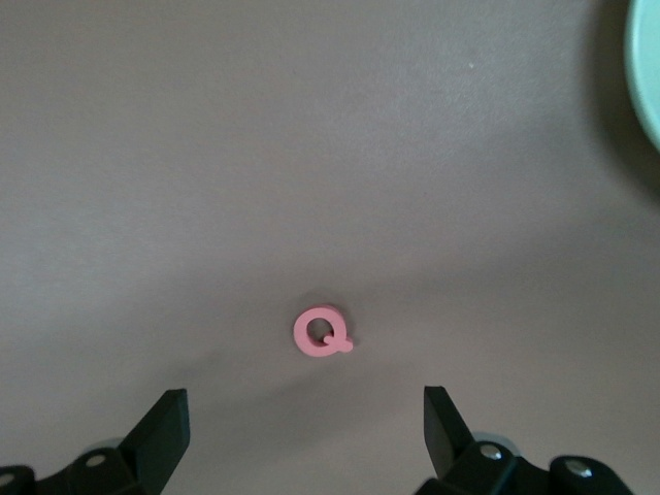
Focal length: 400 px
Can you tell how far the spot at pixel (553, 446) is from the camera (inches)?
Close to 10.4 inches.
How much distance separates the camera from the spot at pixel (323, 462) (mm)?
The spot at pixel (323, 462) sits about 270 millimeters away.
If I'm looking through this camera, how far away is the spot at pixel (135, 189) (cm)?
24.7 centimeters or so.
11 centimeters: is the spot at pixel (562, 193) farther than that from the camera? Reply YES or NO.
YES
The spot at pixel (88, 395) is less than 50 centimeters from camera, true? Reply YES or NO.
YES
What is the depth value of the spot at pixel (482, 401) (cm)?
It's 26.2 centimeters away.
